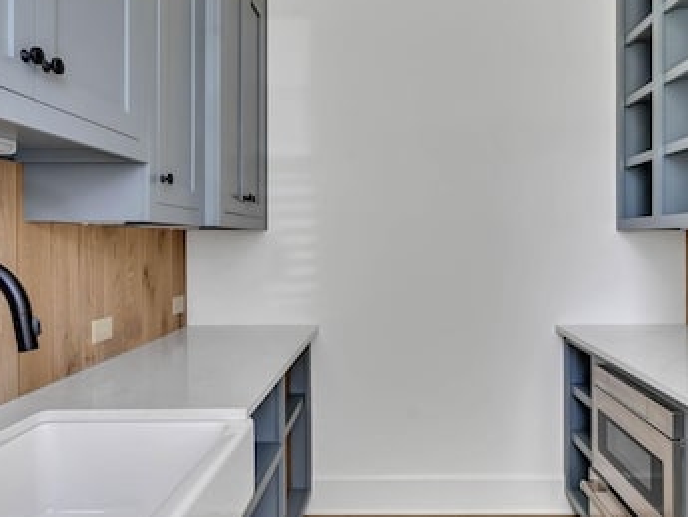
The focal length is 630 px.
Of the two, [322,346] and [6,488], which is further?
[322,346]

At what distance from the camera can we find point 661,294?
8.87 feet

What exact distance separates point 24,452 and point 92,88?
0.74 metres

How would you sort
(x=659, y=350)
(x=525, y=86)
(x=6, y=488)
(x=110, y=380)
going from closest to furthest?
(x=6, y=488) → (x=110, y=380) → (x=659, y=350) → (x=525, y=86)

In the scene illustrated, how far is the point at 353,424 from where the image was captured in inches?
111

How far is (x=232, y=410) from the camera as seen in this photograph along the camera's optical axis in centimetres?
140

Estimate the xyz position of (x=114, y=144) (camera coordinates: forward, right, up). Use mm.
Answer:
(1385, -485, 244)

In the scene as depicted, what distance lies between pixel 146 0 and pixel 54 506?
114cm

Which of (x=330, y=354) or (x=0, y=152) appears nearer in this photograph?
(x=0, y=152)

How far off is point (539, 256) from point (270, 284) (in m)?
1.19

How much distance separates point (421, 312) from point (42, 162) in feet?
5.42

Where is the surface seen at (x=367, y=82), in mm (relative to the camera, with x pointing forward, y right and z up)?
(2738, 110, 767)

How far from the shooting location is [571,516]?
269cm

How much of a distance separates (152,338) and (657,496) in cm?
180

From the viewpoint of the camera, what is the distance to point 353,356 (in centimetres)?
279

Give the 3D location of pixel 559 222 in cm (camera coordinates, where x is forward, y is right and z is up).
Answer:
(271, 95, 16)

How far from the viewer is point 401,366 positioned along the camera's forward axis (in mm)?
2782

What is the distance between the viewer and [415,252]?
9.03 ft

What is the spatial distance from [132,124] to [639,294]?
87.0 inches

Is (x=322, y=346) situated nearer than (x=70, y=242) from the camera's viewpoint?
No

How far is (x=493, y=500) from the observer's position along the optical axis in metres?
2.73

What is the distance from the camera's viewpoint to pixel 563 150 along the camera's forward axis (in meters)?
2.70

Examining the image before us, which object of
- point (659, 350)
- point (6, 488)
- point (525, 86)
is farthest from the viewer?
point (525, 86)
